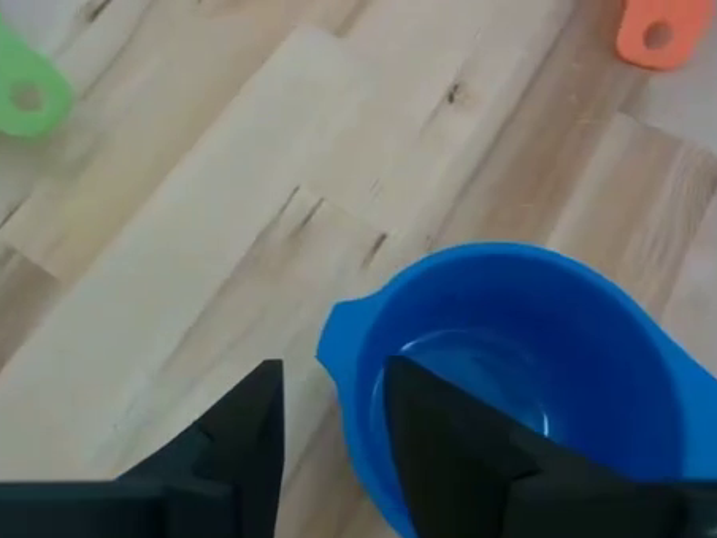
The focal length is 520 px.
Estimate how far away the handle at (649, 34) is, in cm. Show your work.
True span ≈ 3.1 cm
Edge pixels: (619, 34), (701, 34)
Span in pixels = 701 - 619 = 82 px
Depth = focal length * true span / span in pixels = 520 * 3.1 / 82 = 19.7 cm
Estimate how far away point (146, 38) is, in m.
0.22
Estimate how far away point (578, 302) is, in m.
0.13
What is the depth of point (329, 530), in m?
0.15
